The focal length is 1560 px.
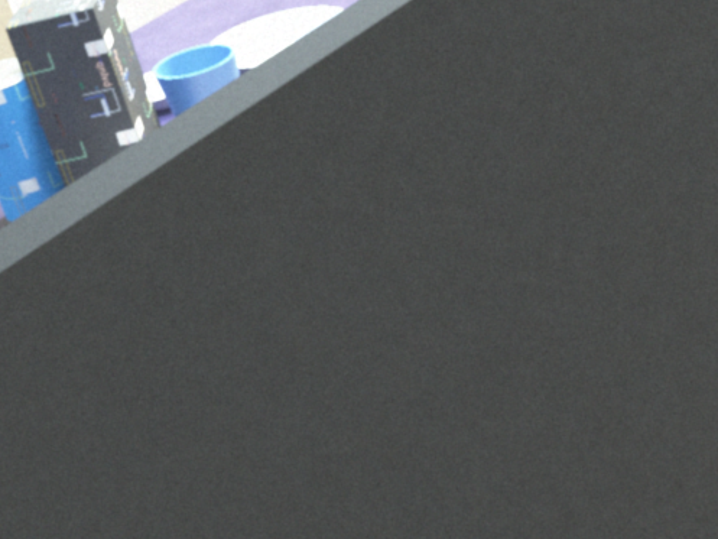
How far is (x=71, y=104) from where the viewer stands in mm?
1202

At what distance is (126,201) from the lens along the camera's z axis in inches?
15.43

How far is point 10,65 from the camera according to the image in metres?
1.262

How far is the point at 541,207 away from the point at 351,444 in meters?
0.118

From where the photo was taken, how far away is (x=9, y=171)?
125.9 cm

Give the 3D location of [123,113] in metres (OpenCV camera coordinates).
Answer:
(-0.180, -0.119, 1.205)

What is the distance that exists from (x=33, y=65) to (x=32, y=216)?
82.5cm

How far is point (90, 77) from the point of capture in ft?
3.910

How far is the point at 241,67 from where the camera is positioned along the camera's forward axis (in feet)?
4.695

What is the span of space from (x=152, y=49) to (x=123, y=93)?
0.436m

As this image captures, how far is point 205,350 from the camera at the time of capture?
41.9 centimetres

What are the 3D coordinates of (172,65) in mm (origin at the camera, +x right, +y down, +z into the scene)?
(-157, -172, 1334)

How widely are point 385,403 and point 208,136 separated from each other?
0.373ft

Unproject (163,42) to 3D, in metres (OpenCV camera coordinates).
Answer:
(-0.202, -0.236, 1.638)

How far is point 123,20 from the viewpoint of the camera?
49.49 inches

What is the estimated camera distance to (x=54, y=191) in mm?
1274
